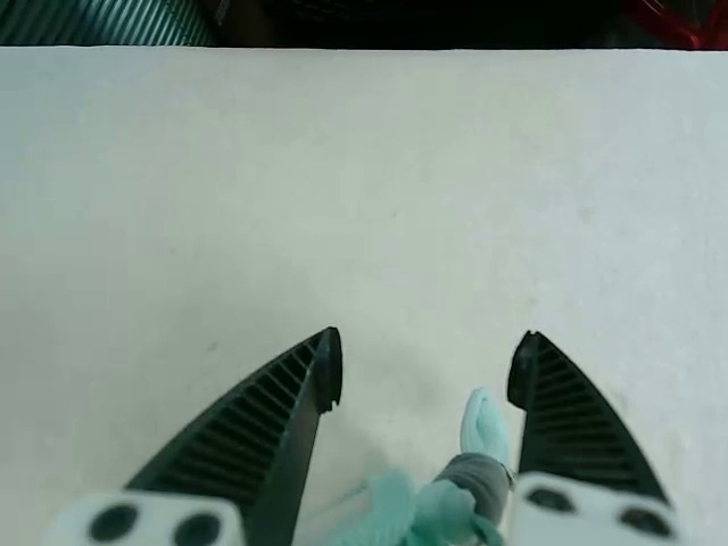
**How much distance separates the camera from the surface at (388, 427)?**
~0.27 m

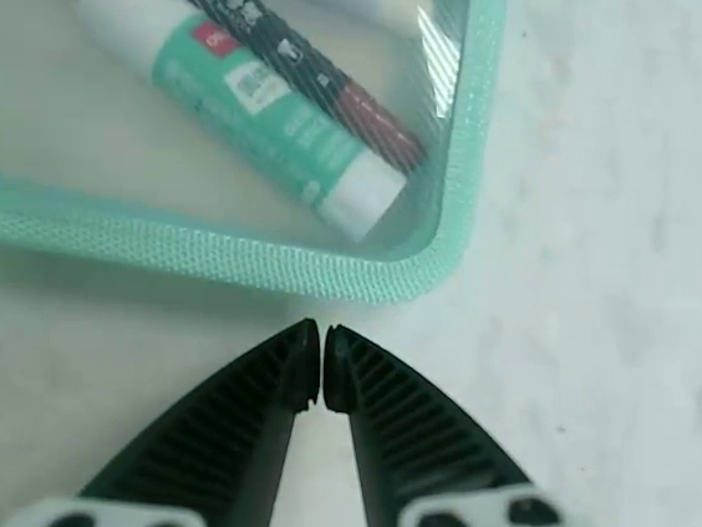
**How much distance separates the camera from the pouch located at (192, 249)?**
~0.14 m

